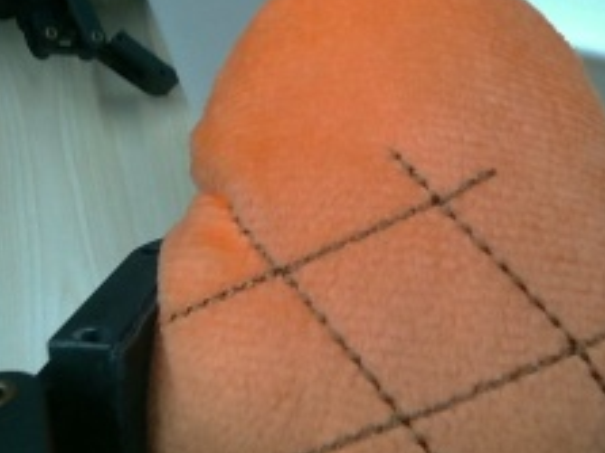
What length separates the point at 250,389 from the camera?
0.216ft

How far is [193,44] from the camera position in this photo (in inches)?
7.88

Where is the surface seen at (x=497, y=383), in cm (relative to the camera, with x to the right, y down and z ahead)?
(2.2, 1.7, 6.4)

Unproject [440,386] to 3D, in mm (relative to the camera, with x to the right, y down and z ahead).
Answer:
(15, 18, 64)

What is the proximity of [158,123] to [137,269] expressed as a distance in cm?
26.1

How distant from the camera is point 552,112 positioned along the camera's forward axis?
0.072m

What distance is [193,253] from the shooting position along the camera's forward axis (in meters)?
0.074

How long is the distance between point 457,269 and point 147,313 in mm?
38

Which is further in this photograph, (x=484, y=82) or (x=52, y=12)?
(x=52, y=12)

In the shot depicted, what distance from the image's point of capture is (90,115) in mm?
338

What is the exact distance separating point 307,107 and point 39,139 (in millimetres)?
298

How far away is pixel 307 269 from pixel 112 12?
1.191ft

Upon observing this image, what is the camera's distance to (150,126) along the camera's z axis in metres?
0.332

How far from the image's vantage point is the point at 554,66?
7.5 cm

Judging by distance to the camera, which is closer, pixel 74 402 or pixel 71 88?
pixel 74 402

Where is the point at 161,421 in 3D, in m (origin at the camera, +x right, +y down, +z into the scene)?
(-0.017, 0.023, 0.072)

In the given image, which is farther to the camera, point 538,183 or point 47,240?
point 47,240

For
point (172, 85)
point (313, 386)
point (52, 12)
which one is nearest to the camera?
point (313, 386)

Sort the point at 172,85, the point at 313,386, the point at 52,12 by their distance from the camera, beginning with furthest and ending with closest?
the point at 172,85, the point at 52,12, the point at 313,386

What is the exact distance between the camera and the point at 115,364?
0.067 metres

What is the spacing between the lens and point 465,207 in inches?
2.64

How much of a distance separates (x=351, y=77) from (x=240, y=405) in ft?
0.134

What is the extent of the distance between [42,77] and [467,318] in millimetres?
351
